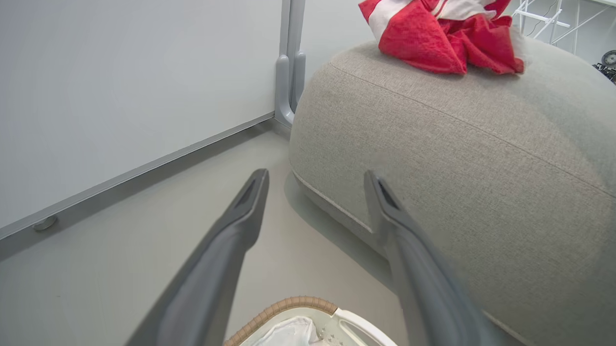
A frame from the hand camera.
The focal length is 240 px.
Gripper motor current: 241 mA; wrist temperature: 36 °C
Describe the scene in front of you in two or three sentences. I'm looking down past my two dark gripper fingers at a smooth, pale floor. To the right is a large, rounded item covered in grey fabric, with a crumpled piece of cloth on top, and to the left is a plain light panel. Part of a white container with a brown rim shows at the bottom.
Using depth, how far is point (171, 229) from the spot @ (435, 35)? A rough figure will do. 54 centimeters
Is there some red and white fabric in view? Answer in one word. Yes
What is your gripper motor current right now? It's 241 mA.
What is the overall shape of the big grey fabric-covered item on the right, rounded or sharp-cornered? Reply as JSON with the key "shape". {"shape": "rounded"}
